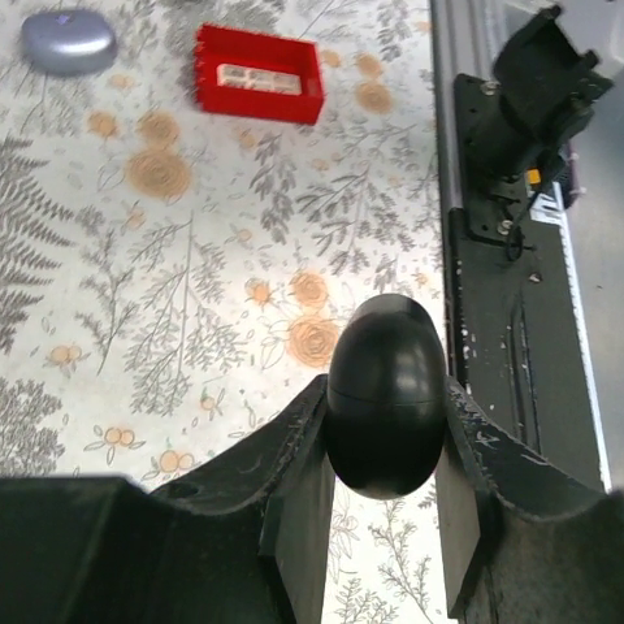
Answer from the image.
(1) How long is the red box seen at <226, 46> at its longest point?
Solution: 104 millimetres
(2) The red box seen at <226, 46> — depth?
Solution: 467 millimetres
